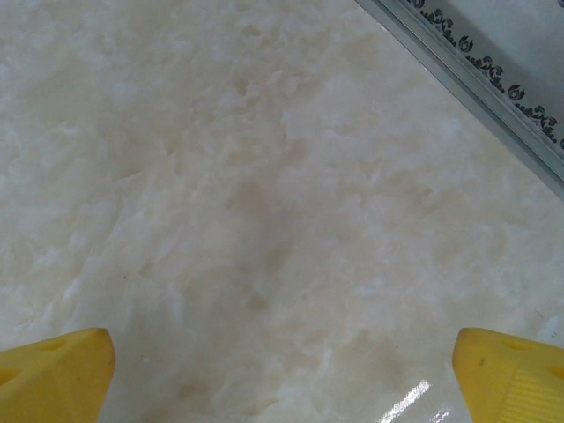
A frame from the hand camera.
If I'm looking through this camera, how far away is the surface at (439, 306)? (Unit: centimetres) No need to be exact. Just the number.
22
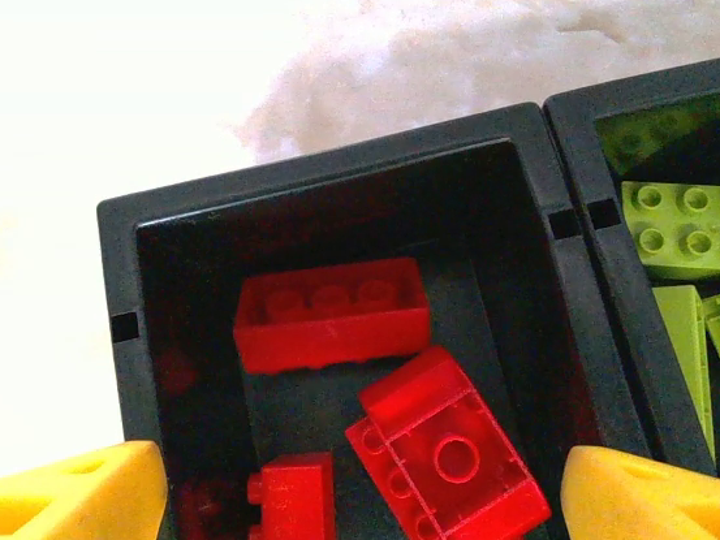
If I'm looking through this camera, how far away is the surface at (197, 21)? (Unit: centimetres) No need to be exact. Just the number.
24
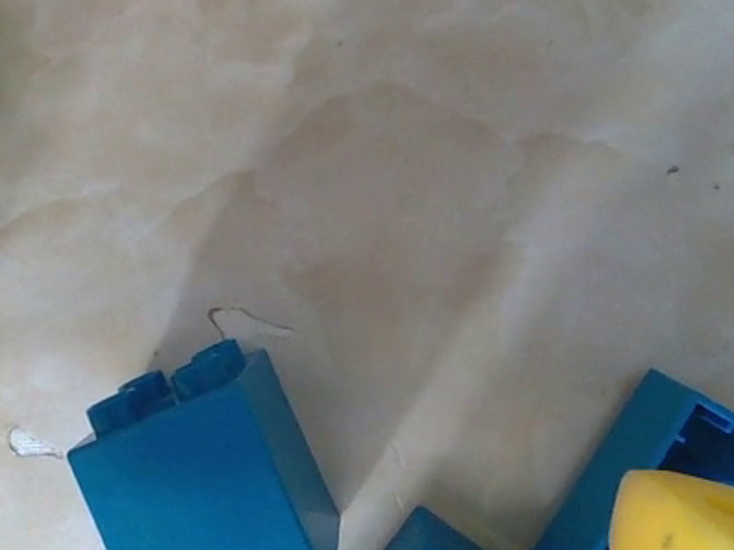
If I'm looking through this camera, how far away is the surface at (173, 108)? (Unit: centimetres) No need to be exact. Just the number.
14
